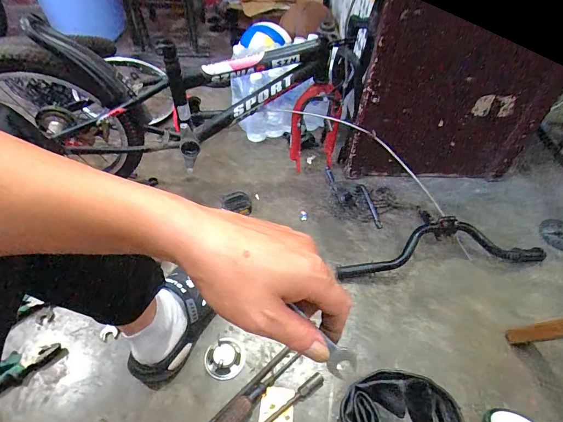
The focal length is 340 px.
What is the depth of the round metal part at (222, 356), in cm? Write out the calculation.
Edges: (224, 337), (224, 380)
True size ≈ 8.2 cm
Size in pixels = 380 - 337 = 43 px
Depth = focal length × true size / size in pixels = 340 × 8.2 / 43 = 64.8 cm
